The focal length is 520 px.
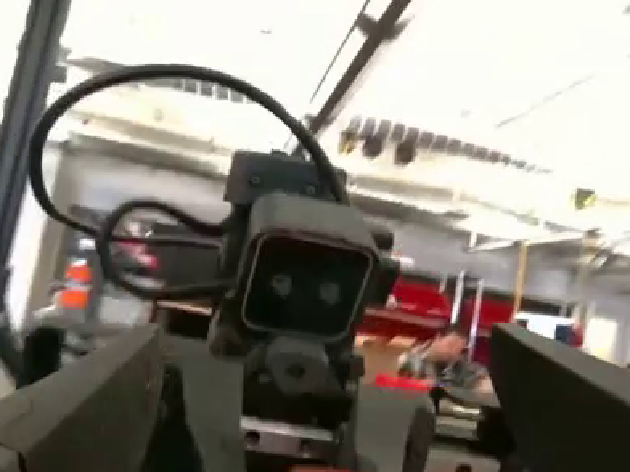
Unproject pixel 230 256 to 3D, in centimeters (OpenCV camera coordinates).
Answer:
(-4.1, 1.0, 24.8)

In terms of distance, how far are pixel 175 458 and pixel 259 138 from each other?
13.939ft

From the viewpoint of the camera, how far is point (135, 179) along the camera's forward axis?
14.805ft

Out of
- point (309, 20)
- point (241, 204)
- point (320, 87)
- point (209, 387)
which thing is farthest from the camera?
point (309, 20)

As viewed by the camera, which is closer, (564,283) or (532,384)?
(532,384)

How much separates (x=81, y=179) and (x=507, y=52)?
3450 mm

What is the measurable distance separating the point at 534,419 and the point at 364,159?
4.631 metres

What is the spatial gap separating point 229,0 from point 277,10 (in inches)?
10.94

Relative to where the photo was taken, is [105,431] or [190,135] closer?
[105,431]

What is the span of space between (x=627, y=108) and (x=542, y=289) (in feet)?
6.048

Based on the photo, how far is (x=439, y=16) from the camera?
301.2 cm

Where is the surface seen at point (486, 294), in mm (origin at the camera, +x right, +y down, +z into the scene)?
(1520, 531, 4776)

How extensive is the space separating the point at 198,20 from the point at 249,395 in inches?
130.73

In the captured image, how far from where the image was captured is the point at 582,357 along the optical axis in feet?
0.290

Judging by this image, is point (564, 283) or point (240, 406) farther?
point (564, 283)

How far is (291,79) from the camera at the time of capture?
135.03 inches

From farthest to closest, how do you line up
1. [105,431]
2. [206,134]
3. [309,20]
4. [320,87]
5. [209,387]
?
1. [206,134]
2. [309,20]
3. [320,87]
4. [209,387]
5. [105,431]

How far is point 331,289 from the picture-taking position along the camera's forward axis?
195 mm

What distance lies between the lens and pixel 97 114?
432.9cm

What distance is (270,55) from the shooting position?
129.73 inches

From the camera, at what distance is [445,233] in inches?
189.06

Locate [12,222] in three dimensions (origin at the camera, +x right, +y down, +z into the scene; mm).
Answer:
(-341, -15, 559)

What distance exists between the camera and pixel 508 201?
15.932ft
